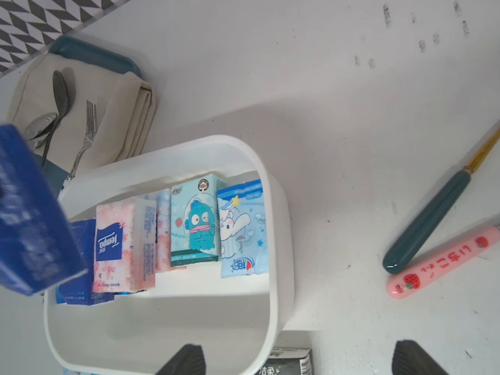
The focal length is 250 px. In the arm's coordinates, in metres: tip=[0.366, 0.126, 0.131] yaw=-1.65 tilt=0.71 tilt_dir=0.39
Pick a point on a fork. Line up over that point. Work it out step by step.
Fork: at (89, 134)
Spot straight below the gripper: (337, 294)
Gap right in the picture ≈ -0.301 m
Gap up in the picture ≈ 0.167 m
Picture right, in the arm's axes = (cos(yaw), sin(yaw)) = (cos(-1.65), sin(-1.65)) = (-0.079, -0.997)
Picture up, in the arm's axes = (-sin(yaw), cos(yaw)) = (0.997, -0.079)
Move = gap right * picture right + gap up * picture up = -0.301 * (-0.079, -0.997) + 0.167 * (0.997, -0.079) = (0.190, 0.287) m
Goal = tip + move = (0.366, 0.126) + (0.190, 0.287) = (0.556, 0.413) m
Distance to move = sqrt(0.190^2 + 0.287^2) = 0.344 m
Lined up before the move (within 0.02 m)? 0.344 >= 0.02, so no
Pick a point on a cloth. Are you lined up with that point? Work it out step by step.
Cloth: at (131, 126)
Spot straight below the gripper: (337, 294)
Gap right in the picture ≈ -0.236 m
Gap up in the picture ≈ 0.168 m
Picture right, in the arm's axes = (cos(yaw), sin(yaw)) = (cos(-1.65), sin(-1.65)) = (-0.079, -0.997)
Picture up, in the arm's axes = (-sin(yaw), cos(yaw)) = (0.997, -0.079)
Move = gap right * picture right + gap up * picture up = -0.236 * (-0.079, -0.997) + 0.168 * (0.997, -0.079) = (0.186, 0.222) m
Goal = tip + move = (0.366, 0.126) + (0.186, 0.222) = (0.552, 0.348) m
Distance to move = sqrt(0.186^2 + 0.222^2) = 0.290 m
Lined up (within 0.02 m)? 0.290 >= 0.02, so no
